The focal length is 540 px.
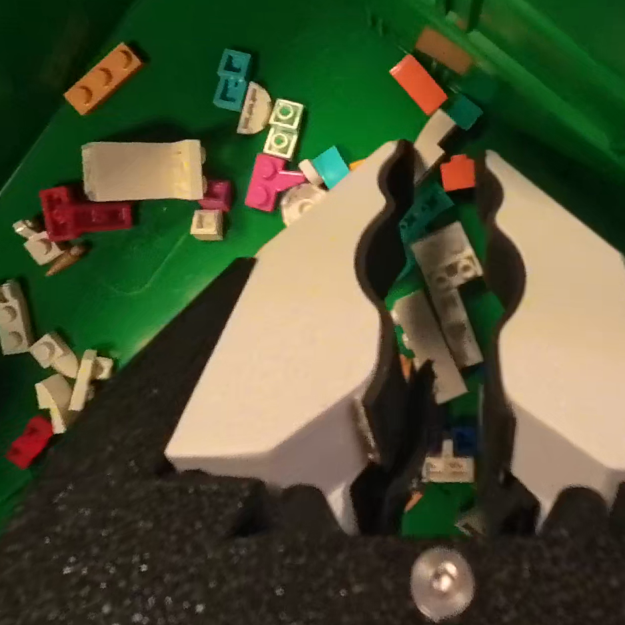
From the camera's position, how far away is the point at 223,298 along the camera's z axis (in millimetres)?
93

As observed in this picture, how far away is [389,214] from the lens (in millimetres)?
103

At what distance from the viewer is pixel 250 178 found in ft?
0.548

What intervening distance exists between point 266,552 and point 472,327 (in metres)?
0.113

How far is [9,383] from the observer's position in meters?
0.203

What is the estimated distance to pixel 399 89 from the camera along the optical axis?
0.148 meters

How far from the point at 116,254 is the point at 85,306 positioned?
1.9 cm

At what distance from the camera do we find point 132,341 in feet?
0.623

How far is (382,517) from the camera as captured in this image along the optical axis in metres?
0.181

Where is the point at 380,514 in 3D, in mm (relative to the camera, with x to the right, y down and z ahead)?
(24, 60, 180)

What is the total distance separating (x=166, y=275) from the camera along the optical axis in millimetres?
182

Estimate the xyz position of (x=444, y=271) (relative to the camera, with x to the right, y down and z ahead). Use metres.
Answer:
(0.039, -0.013, 0.152)

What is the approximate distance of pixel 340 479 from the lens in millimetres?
78

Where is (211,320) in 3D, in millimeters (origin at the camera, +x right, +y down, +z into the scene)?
(-14, 0, 90)
